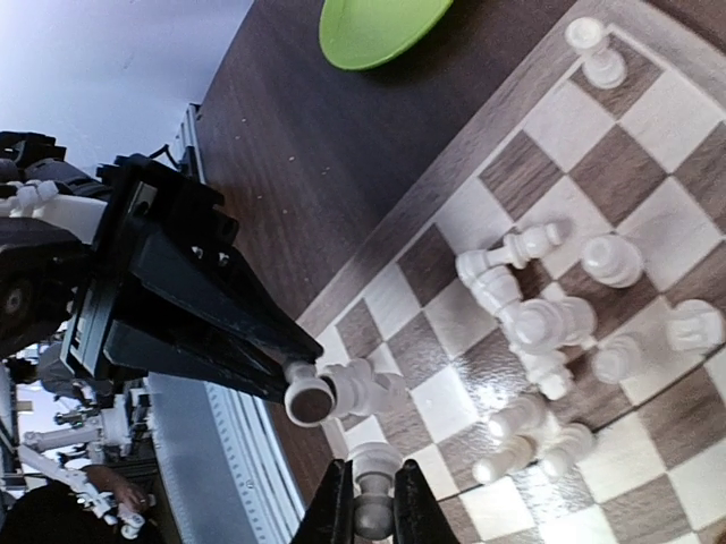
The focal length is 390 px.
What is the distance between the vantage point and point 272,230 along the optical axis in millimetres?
343

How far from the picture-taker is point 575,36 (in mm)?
103

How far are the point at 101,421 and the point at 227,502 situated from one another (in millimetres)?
707

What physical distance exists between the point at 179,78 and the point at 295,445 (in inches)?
23.68

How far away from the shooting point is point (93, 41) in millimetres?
431

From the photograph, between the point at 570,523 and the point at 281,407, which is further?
the point at 281,407

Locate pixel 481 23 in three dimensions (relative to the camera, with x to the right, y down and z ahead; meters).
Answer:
(0.068, -0.147, 0.192)

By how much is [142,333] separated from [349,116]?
216mm

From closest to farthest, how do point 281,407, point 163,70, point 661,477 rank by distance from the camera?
point 661,477
point 281,407
point 163,70

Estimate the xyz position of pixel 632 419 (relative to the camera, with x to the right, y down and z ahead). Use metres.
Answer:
(0.095, 0.055, 0.109)

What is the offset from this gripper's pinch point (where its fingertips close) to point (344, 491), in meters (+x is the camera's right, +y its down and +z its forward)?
(-0.007, -0.006, -0.018)

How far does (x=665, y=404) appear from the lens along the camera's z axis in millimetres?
101

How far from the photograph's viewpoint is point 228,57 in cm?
49.6

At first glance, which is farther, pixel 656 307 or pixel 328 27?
pixel 328 27

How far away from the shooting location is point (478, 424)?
157mm

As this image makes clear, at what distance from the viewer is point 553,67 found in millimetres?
139

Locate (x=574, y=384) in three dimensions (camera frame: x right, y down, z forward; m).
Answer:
(0.078, 0.044, 0.128)

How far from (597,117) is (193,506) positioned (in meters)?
0.713

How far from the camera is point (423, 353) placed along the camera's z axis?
0.183 metres

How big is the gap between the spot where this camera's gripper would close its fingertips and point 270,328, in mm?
65

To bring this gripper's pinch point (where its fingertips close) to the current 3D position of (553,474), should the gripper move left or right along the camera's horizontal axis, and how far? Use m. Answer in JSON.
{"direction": "right", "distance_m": 0.059}

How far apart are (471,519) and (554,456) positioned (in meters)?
0.075

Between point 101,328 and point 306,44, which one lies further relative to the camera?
point 306,44

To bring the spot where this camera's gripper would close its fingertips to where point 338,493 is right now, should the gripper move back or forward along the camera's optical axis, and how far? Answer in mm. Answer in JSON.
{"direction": "back", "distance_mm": 19}

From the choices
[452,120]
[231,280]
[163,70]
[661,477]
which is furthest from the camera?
[163,70]

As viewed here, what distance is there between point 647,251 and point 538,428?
8.1 cm

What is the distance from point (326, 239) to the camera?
285 mm
